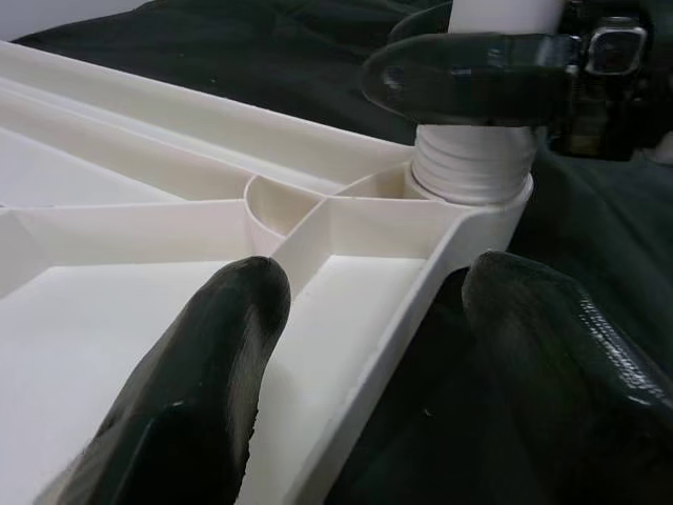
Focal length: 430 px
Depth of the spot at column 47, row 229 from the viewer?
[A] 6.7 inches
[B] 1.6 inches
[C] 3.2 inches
[A] 6.7 inches
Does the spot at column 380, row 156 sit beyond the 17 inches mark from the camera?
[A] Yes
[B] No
[B] No
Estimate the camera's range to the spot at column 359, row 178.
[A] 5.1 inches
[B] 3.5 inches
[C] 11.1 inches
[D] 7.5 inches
[D] 7.5 inches
